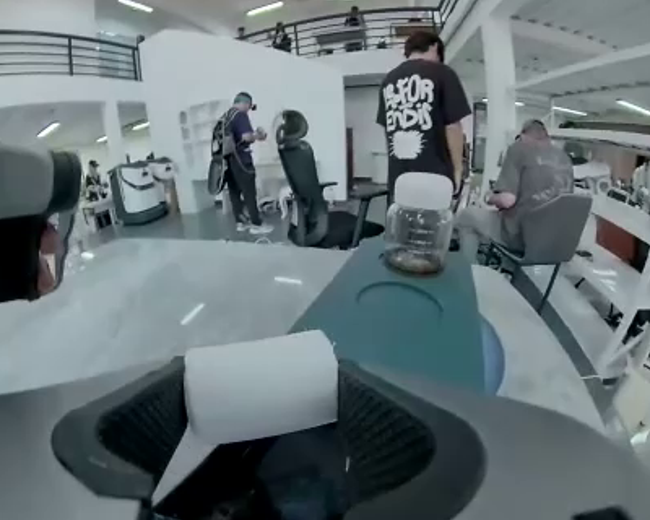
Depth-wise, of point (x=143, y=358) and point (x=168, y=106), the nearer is point (x=143, y=358).
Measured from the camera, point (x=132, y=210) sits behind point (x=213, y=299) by 268.1 cm.
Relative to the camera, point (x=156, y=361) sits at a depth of 25.9 cm.
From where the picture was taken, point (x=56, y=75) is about 175.3 cm away.
